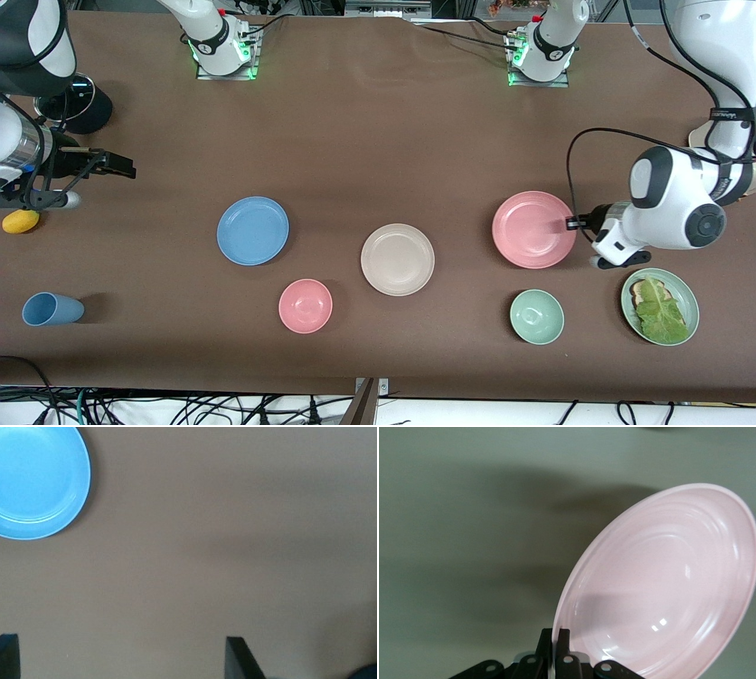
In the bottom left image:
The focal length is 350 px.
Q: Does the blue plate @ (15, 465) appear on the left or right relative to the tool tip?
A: Left.
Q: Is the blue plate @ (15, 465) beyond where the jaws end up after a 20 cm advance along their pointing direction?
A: Yes.
